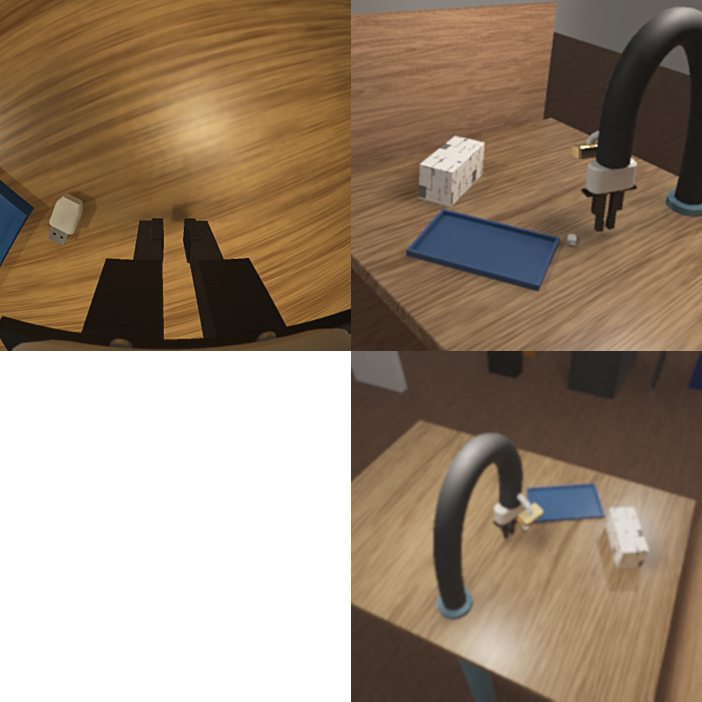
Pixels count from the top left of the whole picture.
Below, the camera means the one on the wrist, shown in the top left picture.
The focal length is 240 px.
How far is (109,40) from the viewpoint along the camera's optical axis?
11.8 cm

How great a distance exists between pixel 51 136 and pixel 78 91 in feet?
0.104

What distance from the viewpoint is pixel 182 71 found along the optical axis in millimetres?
128

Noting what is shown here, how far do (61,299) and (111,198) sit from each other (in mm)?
104

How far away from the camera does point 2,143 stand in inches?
4.91

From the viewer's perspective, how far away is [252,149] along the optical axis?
0.146 metres

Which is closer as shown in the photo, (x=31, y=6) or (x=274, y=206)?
(x=31, y=6)

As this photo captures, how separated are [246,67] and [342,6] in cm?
11.1

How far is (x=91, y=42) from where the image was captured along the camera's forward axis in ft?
0.382

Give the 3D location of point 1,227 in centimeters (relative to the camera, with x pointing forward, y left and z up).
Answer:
(13.7, 12.3, -3.7)

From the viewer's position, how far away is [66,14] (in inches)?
4.29

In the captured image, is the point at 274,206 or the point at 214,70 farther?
the point at 274,206

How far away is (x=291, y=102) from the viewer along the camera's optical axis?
0.140 meters

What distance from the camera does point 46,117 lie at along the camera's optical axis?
125 millimetres

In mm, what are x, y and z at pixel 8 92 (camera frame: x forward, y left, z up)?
(117, 101, 52)
